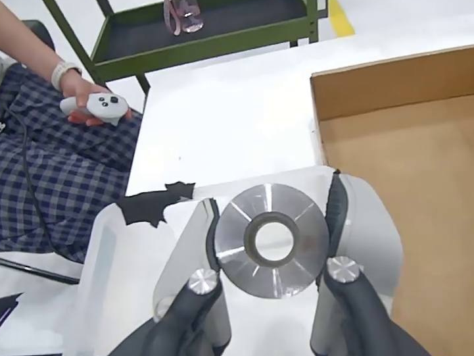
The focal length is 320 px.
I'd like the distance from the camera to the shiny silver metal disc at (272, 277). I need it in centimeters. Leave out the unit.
10.1
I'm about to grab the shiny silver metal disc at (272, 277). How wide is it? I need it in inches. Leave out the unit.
1.5
